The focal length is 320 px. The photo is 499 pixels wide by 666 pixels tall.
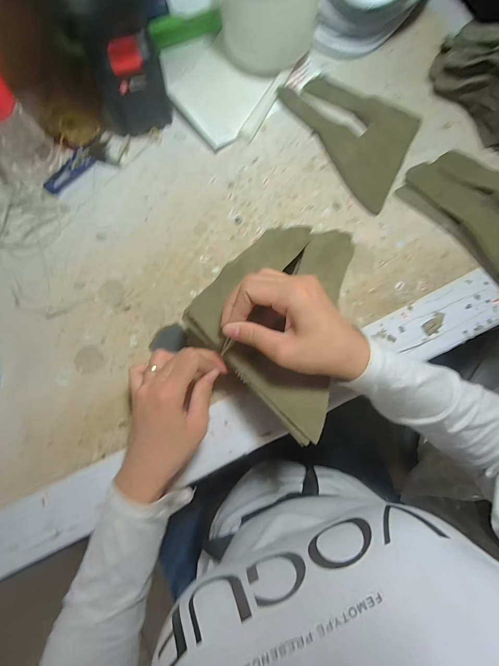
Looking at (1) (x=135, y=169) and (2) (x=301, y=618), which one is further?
(1) (x=135, y=169)

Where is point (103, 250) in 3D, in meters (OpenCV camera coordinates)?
(-0.175, -0.098, 0.387)

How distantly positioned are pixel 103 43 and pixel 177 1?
19.7 centimetres

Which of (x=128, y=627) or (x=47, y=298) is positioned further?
(x=47, y=298)

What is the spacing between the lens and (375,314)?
1.217 ft

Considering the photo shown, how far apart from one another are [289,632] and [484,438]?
0.735 feet

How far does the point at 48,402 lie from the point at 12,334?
0.089 m

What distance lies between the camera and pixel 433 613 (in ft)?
0.537

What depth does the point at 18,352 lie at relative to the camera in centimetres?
35.2

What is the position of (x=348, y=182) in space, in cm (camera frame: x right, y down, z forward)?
(12.6, -19.2, 41.2)

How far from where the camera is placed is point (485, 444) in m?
0.285

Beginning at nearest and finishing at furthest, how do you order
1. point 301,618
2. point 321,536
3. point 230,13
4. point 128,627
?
1. point 301,618
2. point 321,536
3. point 128,627
4. point 230,13

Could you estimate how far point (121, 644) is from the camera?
27.0 cm

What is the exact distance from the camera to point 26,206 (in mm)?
395

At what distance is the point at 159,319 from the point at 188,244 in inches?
3.83

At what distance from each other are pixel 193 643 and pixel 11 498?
24.1 cm

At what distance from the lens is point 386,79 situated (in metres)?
0.450

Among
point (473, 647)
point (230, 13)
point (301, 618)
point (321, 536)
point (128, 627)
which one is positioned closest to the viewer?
point (473, 647)

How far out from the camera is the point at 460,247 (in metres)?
0.388

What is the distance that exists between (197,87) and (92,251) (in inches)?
10.26

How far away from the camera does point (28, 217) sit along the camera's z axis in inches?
15.47

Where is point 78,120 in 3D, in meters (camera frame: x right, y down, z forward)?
(-0.220, -0.273, 0.416)

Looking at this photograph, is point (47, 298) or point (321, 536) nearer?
point (321, 536)
